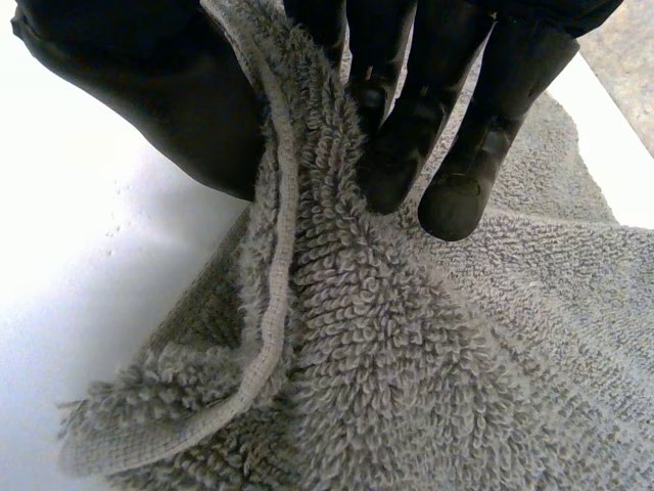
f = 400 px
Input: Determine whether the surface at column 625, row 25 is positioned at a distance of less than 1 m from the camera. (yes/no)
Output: Yes
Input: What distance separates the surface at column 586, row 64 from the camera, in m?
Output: 0.601 m
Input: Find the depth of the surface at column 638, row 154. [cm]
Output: 50.1 cm
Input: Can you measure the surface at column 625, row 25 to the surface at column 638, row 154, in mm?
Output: 234 mm
